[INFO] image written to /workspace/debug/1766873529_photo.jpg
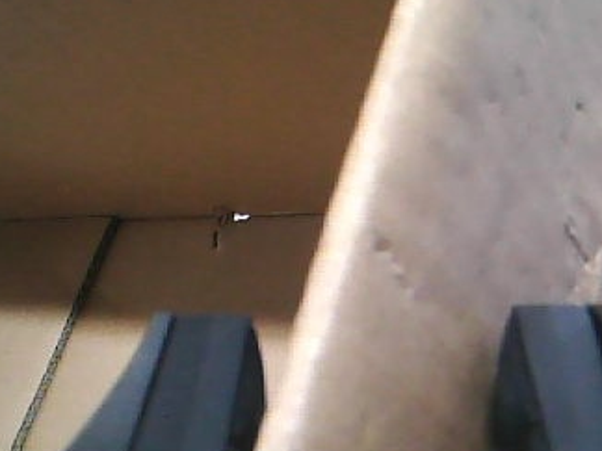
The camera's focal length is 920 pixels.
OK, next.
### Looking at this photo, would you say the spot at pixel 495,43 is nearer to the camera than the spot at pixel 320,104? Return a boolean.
True

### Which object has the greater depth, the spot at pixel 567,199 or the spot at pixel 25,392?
The spot at pixel 25,392.

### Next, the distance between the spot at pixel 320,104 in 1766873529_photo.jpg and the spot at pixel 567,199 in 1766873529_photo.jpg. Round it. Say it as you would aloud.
Twenty centimetres.

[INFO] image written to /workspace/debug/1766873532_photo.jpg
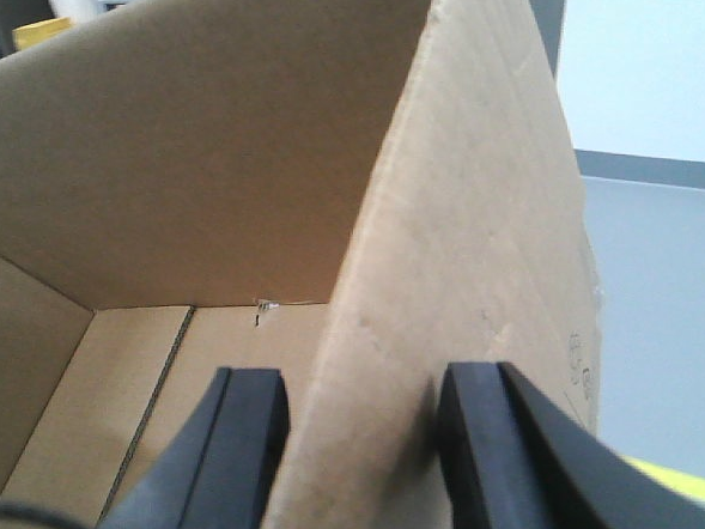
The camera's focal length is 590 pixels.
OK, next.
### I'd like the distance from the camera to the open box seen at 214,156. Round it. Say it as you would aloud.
Twenty-seven centimetres.

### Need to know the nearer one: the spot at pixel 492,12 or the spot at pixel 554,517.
The spot at pixel 554,517.

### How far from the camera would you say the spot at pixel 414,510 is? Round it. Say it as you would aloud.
Eleven centimetres.

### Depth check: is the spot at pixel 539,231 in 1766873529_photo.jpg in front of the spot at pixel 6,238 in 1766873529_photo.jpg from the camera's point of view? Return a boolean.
True

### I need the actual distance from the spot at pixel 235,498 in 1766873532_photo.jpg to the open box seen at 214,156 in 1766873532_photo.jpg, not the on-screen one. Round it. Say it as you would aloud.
Twenty-one centimetres.

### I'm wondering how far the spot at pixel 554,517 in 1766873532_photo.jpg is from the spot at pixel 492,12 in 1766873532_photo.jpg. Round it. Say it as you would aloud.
Thirteen centimetres.

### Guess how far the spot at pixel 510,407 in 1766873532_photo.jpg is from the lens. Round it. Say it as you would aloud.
Nine centimetres.

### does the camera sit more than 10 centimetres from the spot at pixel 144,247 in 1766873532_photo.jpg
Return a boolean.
True

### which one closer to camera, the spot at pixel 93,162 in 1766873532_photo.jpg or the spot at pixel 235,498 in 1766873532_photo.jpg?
The spot at pixel 235,498 in 1766873532_photo.jpg.

